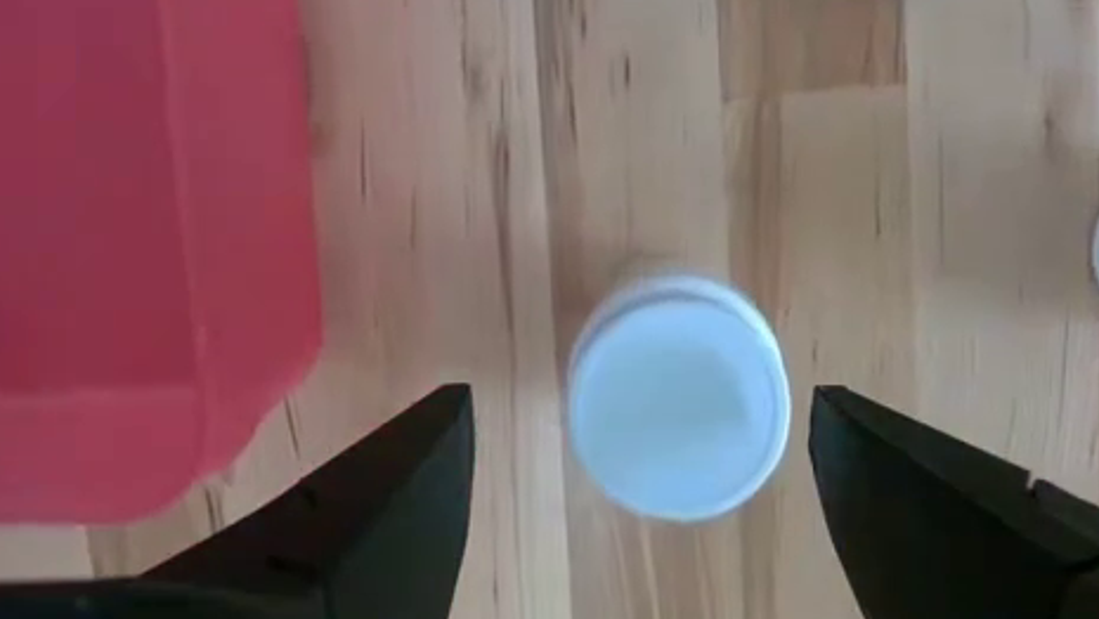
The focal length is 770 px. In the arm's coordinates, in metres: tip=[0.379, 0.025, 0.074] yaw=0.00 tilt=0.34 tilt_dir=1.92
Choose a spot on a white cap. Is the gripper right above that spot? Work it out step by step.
White cap: pixel (679, 402)
Where the gripper would land: (652, 395)
Offset right in the picture ≈ 0.004 m
Offset up in the picture ≈ -0.001 m
Picture right, in the arm's axes = (cos(yaw), sin(yaw)) = (cos(0.00), sin(0.00)) = (1.000, 0.000)
Picture up, in the arm's axes = (-sin(yaw), cos(yaw)) = (0.000, 1.000)
Move = offset right · picture right + offset up · picture up = 0.004 · (1.000, 0.000) + (-0.001) · (0.000, 1.000) = (0.004, -0.001) m
Goal = tip + move = (0.379, 0.025) + (0.004, -0.001) = (0.383, 0.024) m
Distance to move = √(0.004² + (-0.001)²) = 0.004 m
Lined up (within 0.02 m)? 0.004 < 0.02, so yes
